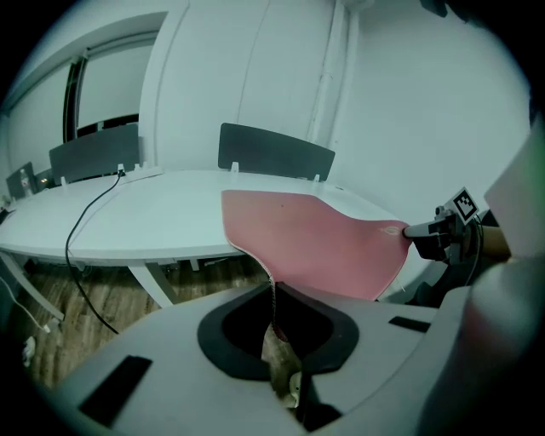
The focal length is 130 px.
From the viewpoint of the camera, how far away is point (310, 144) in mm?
784

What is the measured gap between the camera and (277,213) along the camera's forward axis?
33.5 centimetres

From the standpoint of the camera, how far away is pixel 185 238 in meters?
0.199

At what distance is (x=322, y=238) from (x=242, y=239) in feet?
0.561

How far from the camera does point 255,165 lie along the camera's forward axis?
73.4cm

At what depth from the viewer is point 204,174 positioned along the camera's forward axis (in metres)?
0.568

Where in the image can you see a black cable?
(82,216)

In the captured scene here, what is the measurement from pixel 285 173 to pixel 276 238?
69.9 centimetres

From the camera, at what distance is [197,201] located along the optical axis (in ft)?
1.066

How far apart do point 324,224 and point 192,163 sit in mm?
798

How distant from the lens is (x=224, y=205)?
32.3cm

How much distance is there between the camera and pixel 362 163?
854mm

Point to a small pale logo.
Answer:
(392, 230)

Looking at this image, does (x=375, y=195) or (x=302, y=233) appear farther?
(x=375, y=195)

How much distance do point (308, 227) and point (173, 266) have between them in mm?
1170

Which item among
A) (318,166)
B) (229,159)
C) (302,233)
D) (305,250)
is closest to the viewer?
(305,250)

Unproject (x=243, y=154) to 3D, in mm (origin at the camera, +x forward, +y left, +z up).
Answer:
(671, 162, 366)

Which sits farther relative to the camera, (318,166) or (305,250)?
(318,166)

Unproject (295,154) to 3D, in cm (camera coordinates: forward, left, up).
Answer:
(78.7, -14.7, 42.7)
